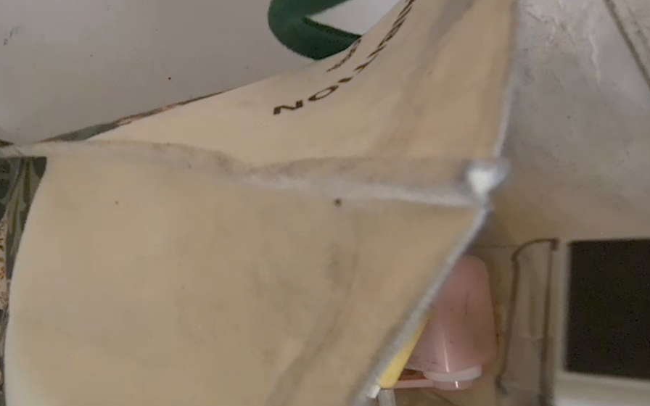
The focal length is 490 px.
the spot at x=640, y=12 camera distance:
9 inches
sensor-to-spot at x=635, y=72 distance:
10 inches
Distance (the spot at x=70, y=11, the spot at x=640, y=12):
11 inches
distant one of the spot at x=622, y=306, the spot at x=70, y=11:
the spot at x=70, y=11
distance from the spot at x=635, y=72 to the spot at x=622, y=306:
6 inches
